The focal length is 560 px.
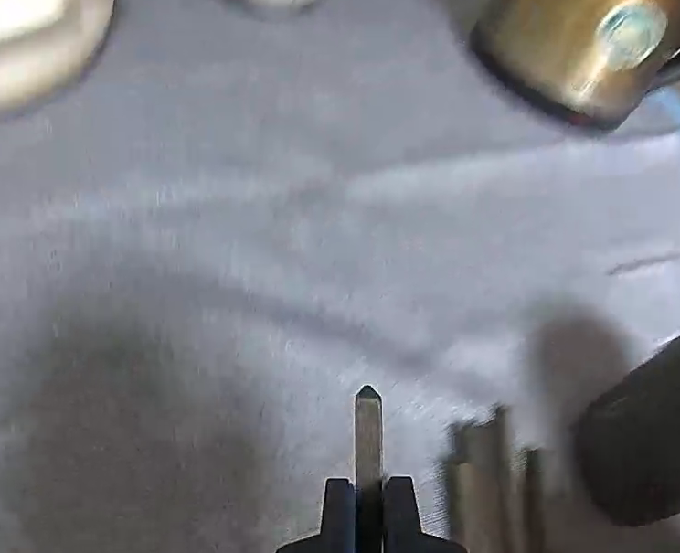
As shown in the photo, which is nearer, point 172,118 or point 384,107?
point 172,118

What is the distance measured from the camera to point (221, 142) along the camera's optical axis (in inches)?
12.90

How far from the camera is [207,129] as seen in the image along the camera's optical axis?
13.08 inches

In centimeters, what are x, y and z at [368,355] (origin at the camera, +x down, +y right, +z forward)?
(3.7, 1.4, 26.4)

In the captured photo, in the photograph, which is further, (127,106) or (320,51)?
(320,51)

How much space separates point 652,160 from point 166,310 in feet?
1.336

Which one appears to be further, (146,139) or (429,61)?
(429,61)

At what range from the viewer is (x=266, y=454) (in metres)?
0.227

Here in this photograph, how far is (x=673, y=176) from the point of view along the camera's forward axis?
0.423 meters

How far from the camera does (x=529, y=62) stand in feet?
1.300

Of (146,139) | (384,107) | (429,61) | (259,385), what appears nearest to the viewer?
(259,385)

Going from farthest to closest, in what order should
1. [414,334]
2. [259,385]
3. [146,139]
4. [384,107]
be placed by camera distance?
[384,107]
[146,139]
[414,334]
[259,385]

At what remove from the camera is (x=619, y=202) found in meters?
0.380

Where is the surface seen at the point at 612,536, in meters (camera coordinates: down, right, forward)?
(0.125, 0.136, 0.233)

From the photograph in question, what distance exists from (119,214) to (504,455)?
0.758 feet

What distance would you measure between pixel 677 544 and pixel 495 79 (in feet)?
1.201

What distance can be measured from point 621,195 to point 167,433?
1.165 feet

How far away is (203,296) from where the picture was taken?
0.265 meters

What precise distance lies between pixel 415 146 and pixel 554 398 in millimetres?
182

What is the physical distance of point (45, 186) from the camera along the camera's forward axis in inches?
11.21

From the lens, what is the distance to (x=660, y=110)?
1.594 feet

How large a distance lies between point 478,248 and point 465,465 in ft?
0.430

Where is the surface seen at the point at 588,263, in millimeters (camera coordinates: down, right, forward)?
(-11, 157, 334)
